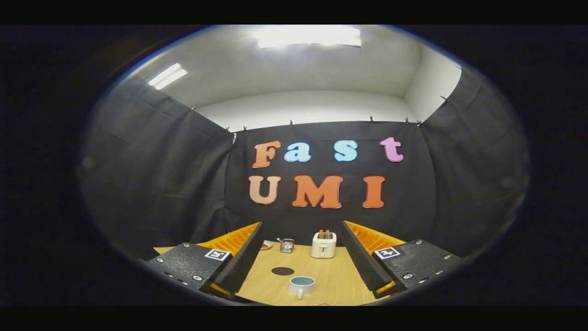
[request] Of the two, the toaster seen at (324, 245) and the table seen at (340, 276), which is closest to the camera?
[reply] the table
[request] Which one is less deep in the scene, the small metal container seen at (287, 245) or the dark round coaster seen at (282, 271)?
[reply] the dark round coaster
[request] Estimate the camera's range to pixel (412, 150).
[reply] 97.8 cm
[request] Distance of pixel (267, 208) from the lens?
[reply] 117.8 cm
[request] From the camera's point of view, is pixel (331, 240) more than 200 cm away?
[reply] no
[request] From the camera, how far is pixel (381, 185)?
[reply] 97.5 cm
[request] Which has more distance from the camera: pixel (364, 192) or pixel (279, 168)?
[reply] pixel (279, 168)
